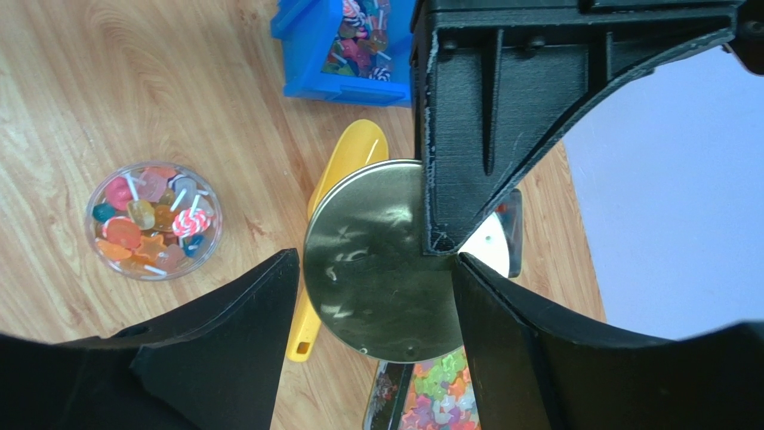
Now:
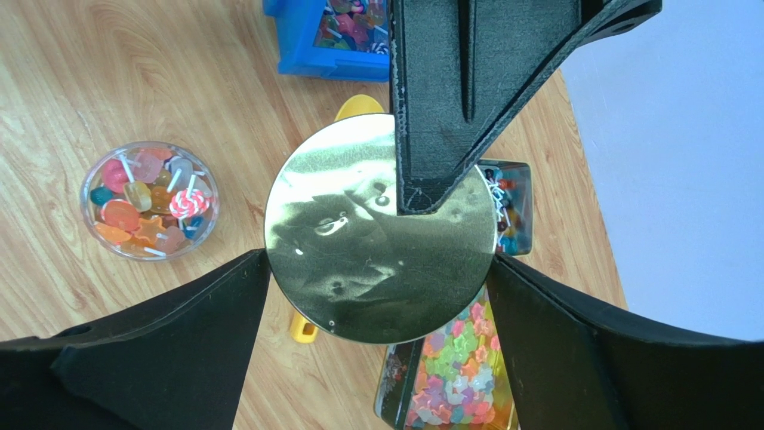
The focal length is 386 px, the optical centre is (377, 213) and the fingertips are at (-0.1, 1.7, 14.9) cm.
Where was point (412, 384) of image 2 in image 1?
[402, 404]
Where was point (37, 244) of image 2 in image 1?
[34, 259]
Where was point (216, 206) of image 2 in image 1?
[218, 226]
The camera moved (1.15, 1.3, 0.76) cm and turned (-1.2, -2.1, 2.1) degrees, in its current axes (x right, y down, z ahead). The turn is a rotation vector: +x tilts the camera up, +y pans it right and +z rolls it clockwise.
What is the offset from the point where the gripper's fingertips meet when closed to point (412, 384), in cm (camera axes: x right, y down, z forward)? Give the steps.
Match in image 1: (402, 404)
Lens distortion: small
Corrected for the turn = (402, 404) rotated by (1.2, 2.1, -2.1) degrees = (423, 393)
Disparity in x = 423 − 412 = 11 px
Pixels from centre = 423 − 377 = 46 px
Depth = (focal length × move right − pixels from centre × move ahead) / disparity = (386 × 1.15 − 46 × 0.76) / 11 = (443.9 − 34.96) / 11 = 408.94 / 11 = 37.2 cm
Right of the camera = (x − centre x) × depth / focal length = (412 − 377) × 37.2 / 386 = 3.4 cm
Down from the camera = (y − centre y) × depth / focal length = (384 − 213) × 37.2 / 386 = 16.5 cm
From the fingertips = (right, down, depth) − fingertips = (3.4, 16.5, 37.2) − (-0.1, 1.7, 14.9) = (3.5, 14.8, 22.3) cm
Is that point where the fingertips would close? no
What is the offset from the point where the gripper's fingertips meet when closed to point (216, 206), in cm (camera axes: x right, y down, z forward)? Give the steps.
Match in image 1: (218, 226)
Lens distortion: small
Corrected for the turn = (218, 226) rotated by (1.2, 2.1, -2.1) degrees = (235, 223)
Disparity in x = 235 − 216 = 19 px
Pixels from centre = 235 − 377 = -142 px
Depth = (focal length × move right − pixels from centre × move ahead) / disparity = (386 × 1.15 − (-142) × 0.76) / 19 = (443.9 − (-107.92)) / 19 = 551.82 / 19 = 29.0 cm
Right of the camera = (x − centre x) × depth / focal length = (216 − 377) × 29.0 / 386 = -12.1 cm
Down from the camera = (y − centre y) × depth / focal length = (206 − 213) × 29.0 / 386 = -0.5 cm
From the fingertips = (right, down, depth) − fingertips = (-12.1, -0.5, 29.0) − (-0.1, 1.7, 14.9) = (-12.0, -2.2, 14.1) cm
Is that point where the fingertips would close? no
